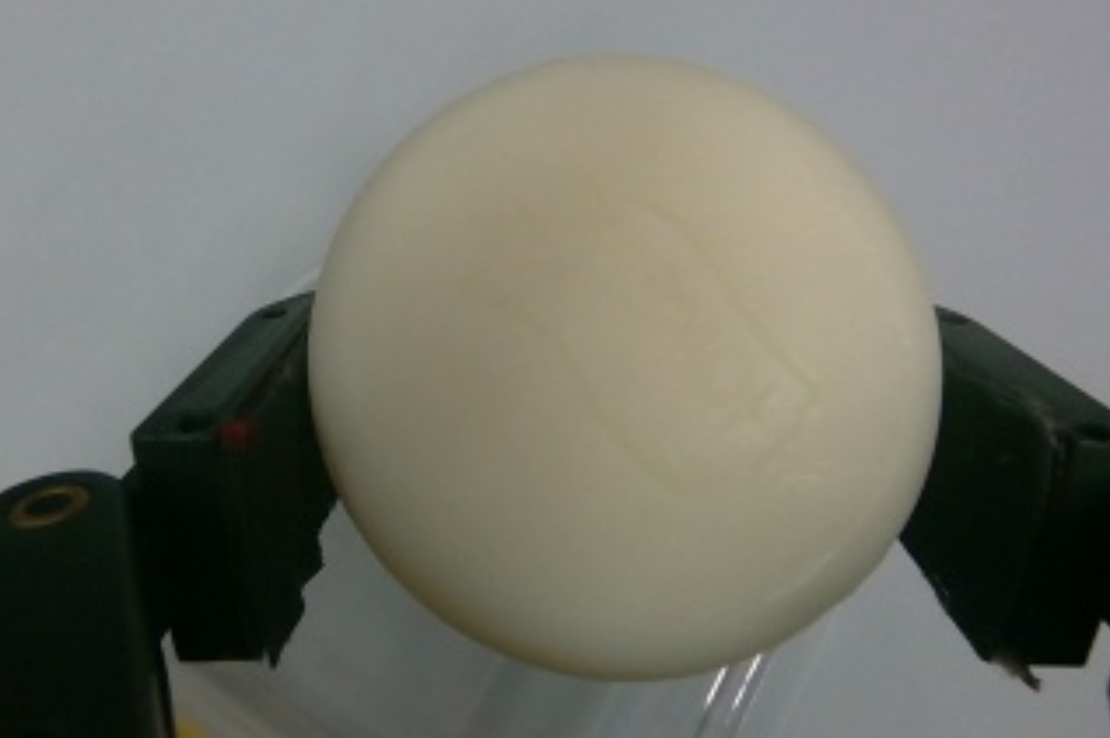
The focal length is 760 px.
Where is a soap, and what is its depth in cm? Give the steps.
Position in the image: (628, 344)
Opposite edges: (399, 146), (847, 594)
Size in the image = sqrt((847 - 399)**2 + (594 - 146)**2) = 634 px
True size ~ 5.9 cm
Depth = focal length * true size / size in the image = 760 * 5.9 / 634 = 7.1 cm
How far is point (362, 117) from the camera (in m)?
0.202
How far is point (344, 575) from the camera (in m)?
0.175
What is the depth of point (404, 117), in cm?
20.2
